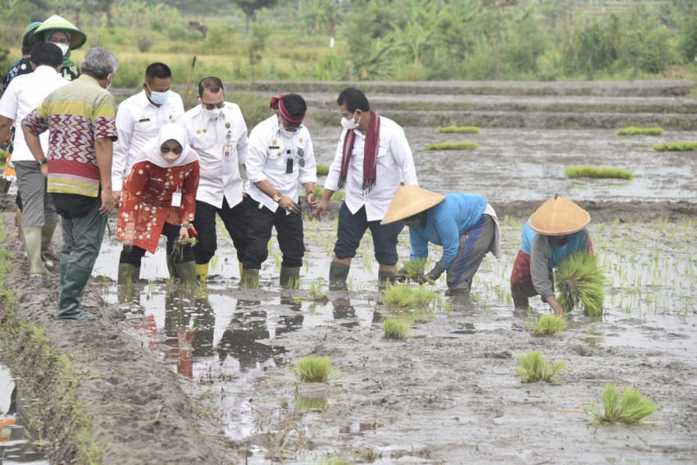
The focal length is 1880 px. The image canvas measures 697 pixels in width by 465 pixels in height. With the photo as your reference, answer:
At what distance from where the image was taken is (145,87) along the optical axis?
548 inches

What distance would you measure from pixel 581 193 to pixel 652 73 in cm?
3873

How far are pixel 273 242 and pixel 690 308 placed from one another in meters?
6.86

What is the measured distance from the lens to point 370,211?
1533 cm

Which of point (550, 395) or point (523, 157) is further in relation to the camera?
point (523, 157)

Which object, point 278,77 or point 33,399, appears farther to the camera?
point 278,77

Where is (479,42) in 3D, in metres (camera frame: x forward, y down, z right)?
(66.11, -6.70, 4.60)

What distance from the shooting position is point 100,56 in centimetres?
1111

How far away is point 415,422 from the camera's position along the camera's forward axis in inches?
355

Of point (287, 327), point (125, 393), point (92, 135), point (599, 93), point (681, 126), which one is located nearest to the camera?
point (125, 393)

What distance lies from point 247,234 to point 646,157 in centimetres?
2143

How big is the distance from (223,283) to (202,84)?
7.75 ft

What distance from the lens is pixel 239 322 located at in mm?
13121

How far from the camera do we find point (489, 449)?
27.3 ft

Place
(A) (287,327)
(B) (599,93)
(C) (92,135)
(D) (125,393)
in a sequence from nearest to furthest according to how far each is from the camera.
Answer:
(D) (125,393)
(C) (92,135)
(A) (287,327)
(B) (599,93)

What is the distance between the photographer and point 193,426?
339 inches

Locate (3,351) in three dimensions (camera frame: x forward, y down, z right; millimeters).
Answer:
(11860, 751, -2177)

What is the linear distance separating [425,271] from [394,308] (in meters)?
1.96

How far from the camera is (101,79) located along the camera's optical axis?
1116cm

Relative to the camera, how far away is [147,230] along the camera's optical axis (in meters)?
13.3

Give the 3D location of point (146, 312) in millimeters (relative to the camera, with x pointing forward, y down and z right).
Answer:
(13658, 578, -1470)

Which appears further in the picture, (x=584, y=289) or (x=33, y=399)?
(x=584, y=289)

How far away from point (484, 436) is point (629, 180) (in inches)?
846
